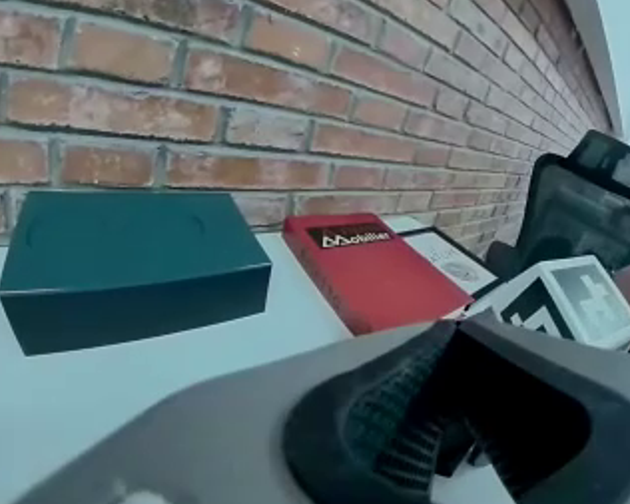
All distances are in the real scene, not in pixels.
Query: I want to know how far point (549, 299) is from point (238, 220).
Result: 13.1 inches
Query: Given point (228, 361) and point (593, 76), return the one farther from the camera.
Result: point (593, 76)
Query: I want to know how far point (242, 84) is from the camera.
Result: 13.7 inches
Query: Which is more close to camera, point (549, 299) or point (188, 50)?
Result: point (549, 299)
